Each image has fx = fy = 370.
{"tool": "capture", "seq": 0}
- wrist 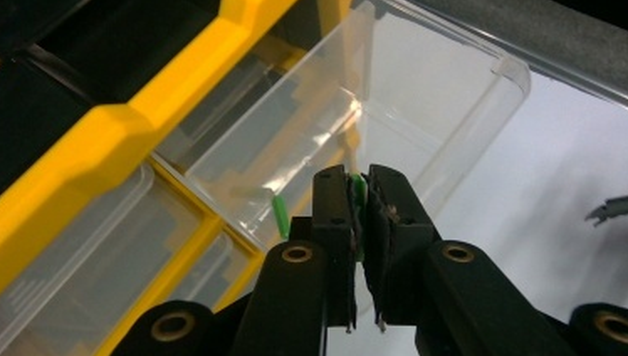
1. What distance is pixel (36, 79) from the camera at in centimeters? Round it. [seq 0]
13 centimeters
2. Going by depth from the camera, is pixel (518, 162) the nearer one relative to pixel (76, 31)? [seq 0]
No
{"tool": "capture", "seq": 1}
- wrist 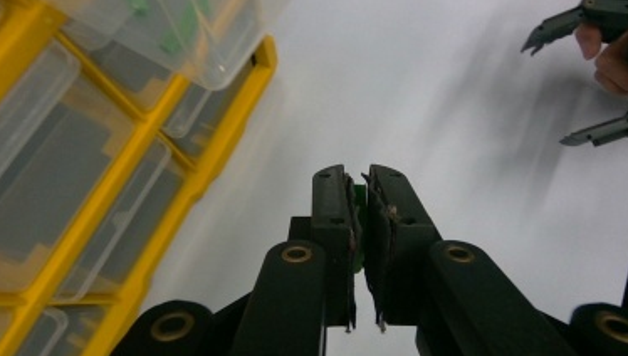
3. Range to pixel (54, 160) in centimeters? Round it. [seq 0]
12 centimeters
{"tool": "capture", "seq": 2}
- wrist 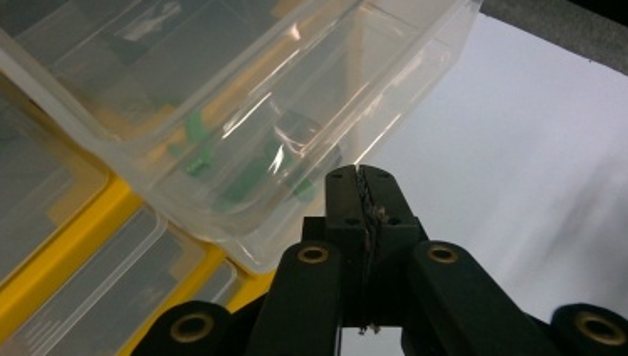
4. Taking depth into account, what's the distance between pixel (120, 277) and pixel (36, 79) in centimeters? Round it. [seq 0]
9 centimeters
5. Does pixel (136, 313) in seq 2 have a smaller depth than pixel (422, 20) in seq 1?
Yes
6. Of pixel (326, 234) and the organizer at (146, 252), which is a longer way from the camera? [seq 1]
The organizer at (146, 252)
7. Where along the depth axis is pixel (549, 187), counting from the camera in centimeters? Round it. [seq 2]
34 centimeters
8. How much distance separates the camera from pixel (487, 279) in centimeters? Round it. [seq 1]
6 centimeters
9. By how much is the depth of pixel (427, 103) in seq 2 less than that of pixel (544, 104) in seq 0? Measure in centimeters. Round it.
7 centimeters
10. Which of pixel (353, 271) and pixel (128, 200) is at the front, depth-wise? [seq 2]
Pixel (353, 271)
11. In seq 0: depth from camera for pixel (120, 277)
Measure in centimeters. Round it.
18 centimeters
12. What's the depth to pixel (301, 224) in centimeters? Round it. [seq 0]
9 centimeters
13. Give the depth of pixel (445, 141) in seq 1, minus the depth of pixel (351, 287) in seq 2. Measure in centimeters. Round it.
27 centimeters
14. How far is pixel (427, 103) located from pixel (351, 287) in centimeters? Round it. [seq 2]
35 centimeters
